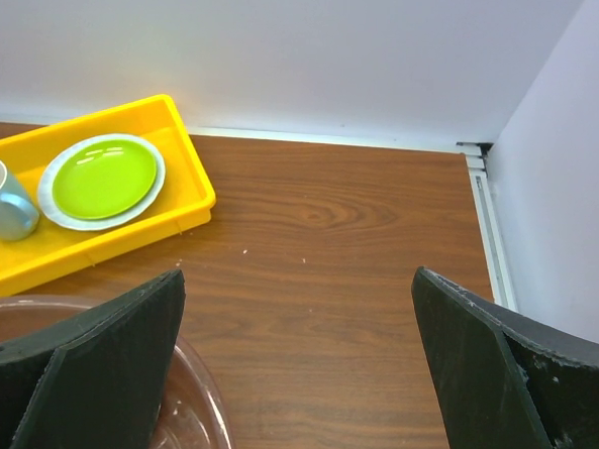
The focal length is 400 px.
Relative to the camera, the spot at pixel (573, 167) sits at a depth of 503 mm.
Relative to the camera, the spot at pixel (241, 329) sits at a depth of 510 mm.
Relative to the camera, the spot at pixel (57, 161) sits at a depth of 597 mm.
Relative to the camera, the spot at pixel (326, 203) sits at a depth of 621 mm.
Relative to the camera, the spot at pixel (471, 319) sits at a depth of 97 mm.
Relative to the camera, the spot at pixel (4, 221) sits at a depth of 521 mm.
